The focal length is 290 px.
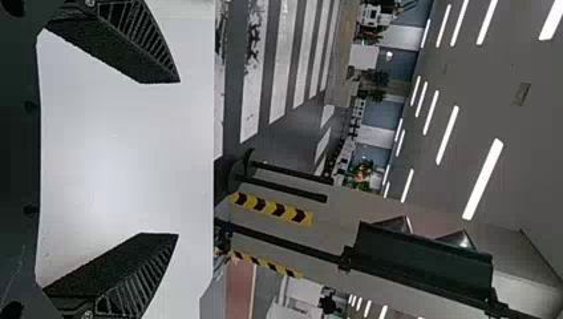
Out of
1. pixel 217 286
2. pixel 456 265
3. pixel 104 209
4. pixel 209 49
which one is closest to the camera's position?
pixel 104 209

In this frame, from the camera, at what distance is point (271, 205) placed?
8.623 feet

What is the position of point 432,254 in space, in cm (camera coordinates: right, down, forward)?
(83.8, 53.7, 159.2)

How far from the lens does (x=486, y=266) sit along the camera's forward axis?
4.981 ft

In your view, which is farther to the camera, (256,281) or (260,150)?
(256,281)

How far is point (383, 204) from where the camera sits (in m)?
2.953

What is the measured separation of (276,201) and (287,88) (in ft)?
5.197

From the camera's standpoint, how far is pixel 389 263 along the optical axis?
1642 millimetres

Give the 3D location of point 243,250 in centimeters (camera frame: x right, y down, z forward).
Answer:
(-38.1, 92.8, 288.8)

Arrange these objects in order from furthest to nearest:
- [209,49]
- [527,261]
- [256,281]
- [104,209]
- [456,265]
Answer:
[256,281], [527,261], [456,265], [209,49], [104,209]

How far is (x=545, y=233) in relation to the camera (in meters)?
2.404

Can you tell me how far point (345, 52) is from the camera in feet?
22.910

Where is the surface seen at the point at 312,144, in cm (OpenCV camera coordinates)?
(69.2, -31.1, 644.5)

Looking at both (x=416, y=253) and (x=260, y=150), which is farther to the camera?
(x=260, y=150)

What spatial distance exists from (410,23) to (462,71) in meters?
8.744

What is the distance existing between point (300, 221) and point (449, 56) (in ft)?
23.300

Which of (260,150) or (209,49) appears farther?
(260,150)

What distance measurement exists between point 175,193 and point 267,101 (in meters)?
2.637

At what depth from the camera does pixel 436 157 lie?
6347 mm

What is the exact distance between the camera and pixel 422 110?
9168 millimetres

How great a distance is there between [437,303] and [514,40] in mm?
3669

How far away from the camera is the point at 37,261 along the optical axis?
0.345 m

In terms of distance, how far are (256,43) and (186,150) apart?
218.4 centimetres
